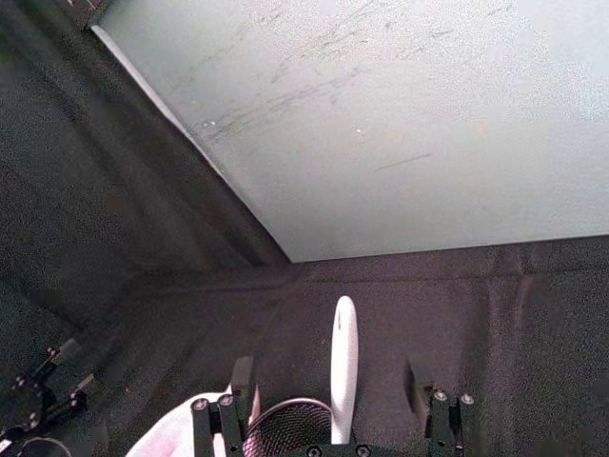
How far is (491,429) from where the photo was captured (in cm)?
25.7

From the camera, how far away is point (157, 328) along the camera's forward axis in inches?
25.13

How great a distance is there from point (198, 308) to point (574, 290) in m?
0.502

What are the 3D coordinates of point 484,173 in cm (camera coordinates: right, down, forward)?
(31.4, -9.7, 64.9)

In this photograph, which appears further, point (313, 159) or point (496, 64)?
point (313, 159)

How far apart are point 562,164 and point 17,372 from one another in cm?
106.8

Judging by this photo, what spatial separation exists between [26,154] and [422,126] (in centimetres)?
76.7

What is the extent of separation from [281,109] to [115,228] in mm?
473

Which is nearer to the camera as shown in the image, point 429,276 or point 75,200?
point 429,276

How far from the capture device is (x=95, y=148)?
2.662 ft

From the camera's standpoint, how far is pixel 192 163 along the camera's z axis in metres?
0.885

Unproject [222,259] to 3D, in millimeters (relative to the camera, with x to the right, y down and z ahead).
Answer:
(-218, 81, 1001)

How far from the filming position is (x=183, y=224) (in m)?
0.935

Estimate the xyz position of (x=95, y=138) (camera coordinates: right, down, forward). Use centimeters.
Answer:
(-45.3, -19.7, 80.8)

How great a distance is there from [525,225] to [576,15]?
1.174 feet

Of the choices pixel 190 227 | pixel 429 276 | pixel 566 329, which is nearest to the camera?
pixel 566 329

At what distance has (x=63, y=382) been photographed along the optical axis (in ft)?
2.271

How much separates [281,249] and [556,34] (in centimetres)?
76.2

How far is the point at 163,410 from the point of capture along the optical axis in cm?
46.6

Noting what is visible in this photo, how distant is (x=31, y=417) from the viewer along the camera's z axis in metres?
0.398

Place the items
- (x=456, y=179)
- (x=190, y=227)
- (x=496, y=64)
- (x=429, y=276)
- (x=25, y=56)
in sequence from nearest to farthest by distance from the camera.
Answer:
(x=429, y=276) → (x=496, y=64) → (x=456, y=179) → (x=25, y=56) → (x=190, y=227)

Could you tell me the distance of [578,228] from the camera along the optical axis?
0.651 m
